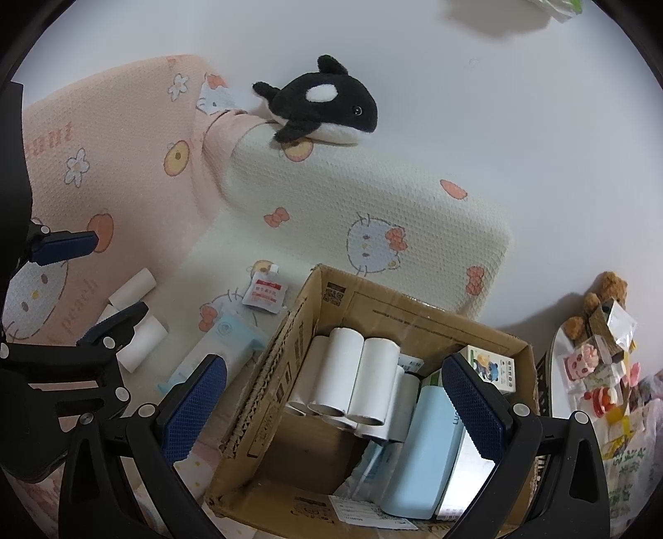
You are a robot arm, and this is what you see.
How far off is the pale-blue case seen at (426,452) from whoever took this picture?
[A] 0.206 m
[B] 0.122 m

A

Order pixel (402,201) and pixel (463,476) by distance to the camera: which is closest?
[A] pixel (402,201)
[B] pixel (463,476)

B

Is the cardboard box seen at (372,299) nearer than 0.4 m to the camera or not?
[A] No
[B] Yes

B

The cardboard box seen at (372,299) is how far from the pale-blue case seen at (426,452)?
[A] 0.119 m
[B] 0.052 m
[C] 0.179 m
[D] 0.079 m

C

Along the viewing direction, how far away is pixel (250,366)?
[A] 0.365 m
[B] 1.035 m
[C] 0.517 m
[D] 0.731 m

A

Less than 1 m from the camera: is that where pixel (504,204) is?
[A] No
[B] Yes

B

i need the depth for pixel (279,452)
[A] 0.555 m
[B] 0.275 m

B

